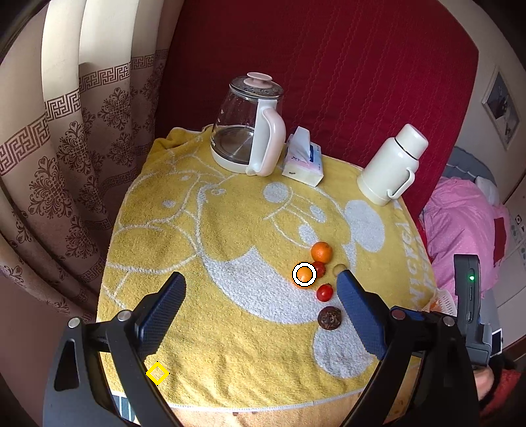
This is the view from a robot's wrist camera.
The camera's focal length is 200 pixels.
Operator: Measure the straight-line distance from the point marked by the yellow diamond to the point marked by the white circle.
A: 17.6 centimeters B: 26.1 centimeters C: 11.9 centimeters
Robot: B
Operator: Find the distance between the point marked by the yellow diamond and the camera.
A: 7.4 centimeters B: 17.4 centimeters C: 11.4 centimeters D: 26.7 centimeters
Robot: B
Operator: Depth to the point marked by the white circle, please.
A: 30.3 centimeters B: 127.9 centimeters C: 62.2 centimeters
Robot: A
